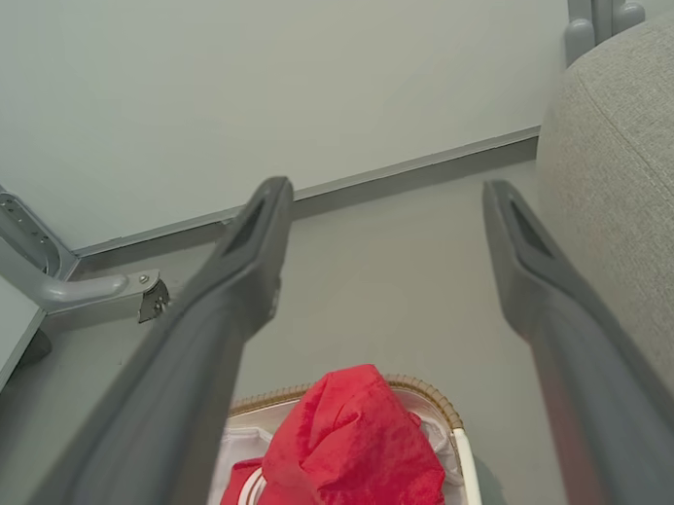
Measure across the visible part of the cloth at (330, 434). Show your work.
Physical size ≈ 12.6 cm
Endpoints: (274, 434), (425, 434)
Apparent size = 425 − 274 = 151 px
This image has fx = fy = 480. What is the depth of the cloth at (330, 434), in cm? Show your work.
Depth = focal length × physical size ÷ apparent size = 480 × 12.6 ÷ 151 = 40.1 cm
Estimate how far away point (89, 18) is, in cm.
65.8
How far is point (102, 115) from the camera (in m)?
0.75
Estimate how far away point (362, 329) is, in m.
0.69
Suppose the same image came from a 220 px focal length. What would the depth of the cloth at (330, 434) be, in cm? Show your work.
Depth = focal length × physical size ÷ apparent size = 220 × 12.6 ÷ 151 = 18.4 cm
